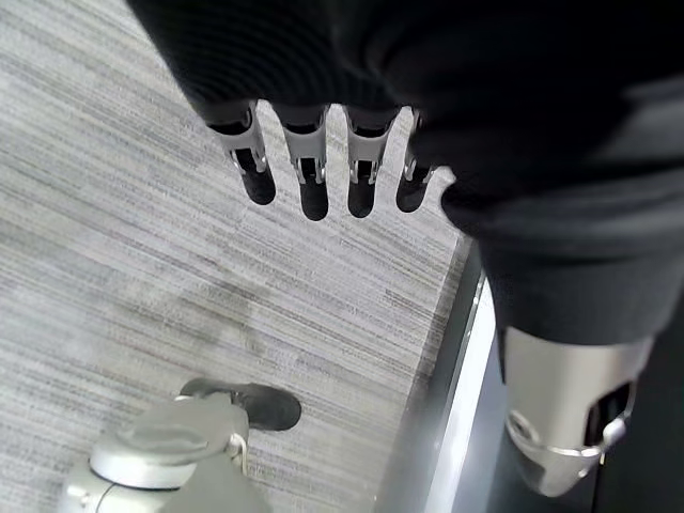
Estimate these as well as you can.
The depth of the spot at (31, 157) is 0.456 m.
The distance of the spot at (589, 317) from the spot at (229, 151) is about 0.132 m.
In camera coordinates, the spot at (589, 317) has a depth of 0.056 m.
The camera's distance to the spot at (114, 76) comes out to 0.502 m.
Between the spot at (359, 137) and the spot at (14, 393), the one more in the foreground is the spot at (359, 137).
In camera coordinates, the spot at (229, 151) has a depth of 0.135 m.
